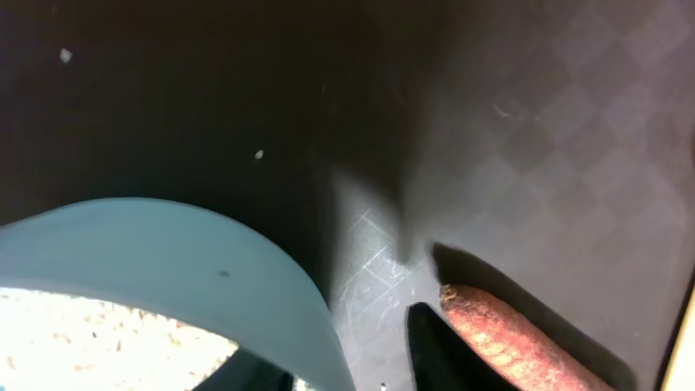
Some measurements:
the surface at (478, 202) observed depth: 4.0 in
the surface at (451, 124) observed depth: 3.5 in
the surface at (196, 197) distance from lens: 3.7 in
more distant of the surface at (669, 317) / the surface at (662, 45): the surface at (669, 317)
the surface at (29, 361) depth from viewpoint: 3.9 in
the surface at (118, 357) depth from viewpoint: 4.0 in
